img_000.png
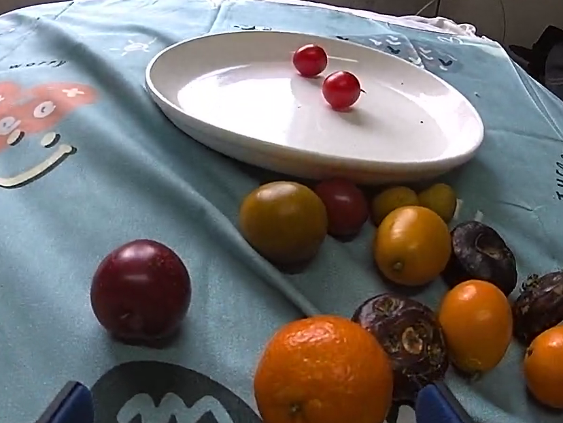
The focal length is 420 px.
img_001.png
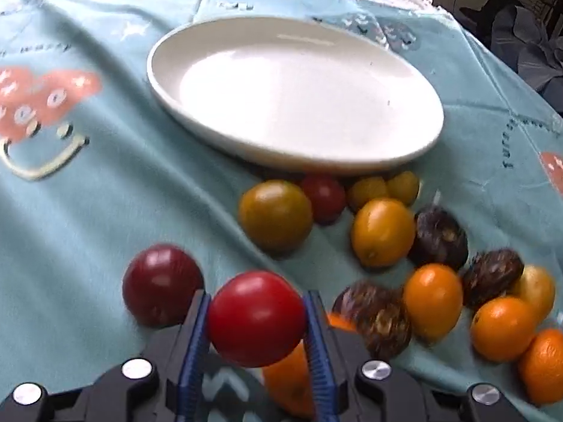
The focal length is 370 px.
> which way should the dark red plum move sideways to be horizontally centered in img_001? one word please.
right
